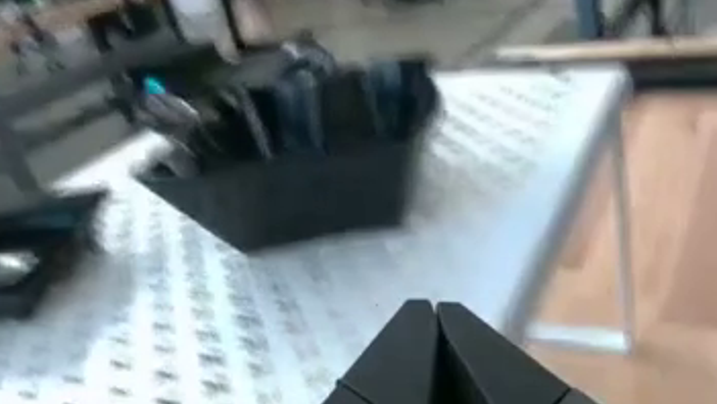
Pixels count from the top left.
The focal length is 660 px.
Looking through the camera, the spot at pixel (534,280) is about 0.180 m away.
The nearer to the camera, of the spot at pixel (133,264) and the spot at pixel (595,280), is the spot at pixel (133,264).
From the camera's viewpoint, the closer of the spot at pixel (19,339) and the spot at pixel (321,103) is the spot at pixel (19,339).
